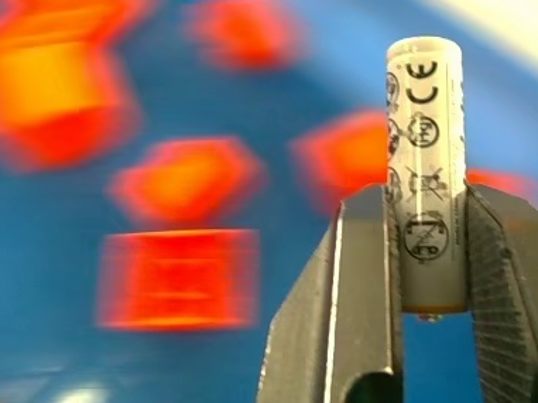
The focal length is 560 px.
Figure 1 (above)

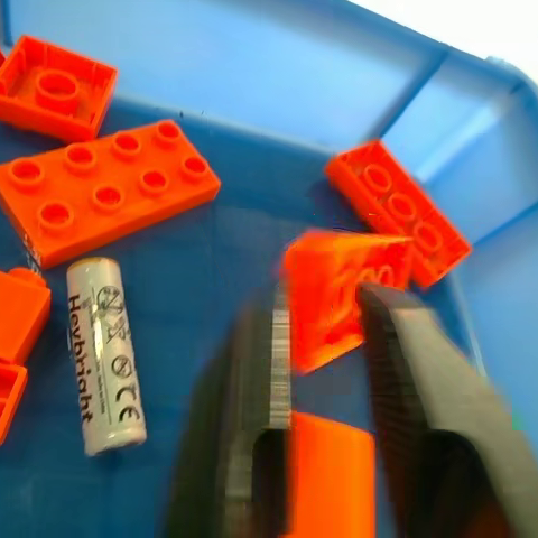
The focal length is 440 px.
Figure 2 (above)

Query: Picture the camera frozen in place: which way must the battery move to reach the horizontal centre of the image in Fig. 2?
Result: right
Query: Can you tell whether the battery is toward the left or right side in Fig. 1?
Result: right
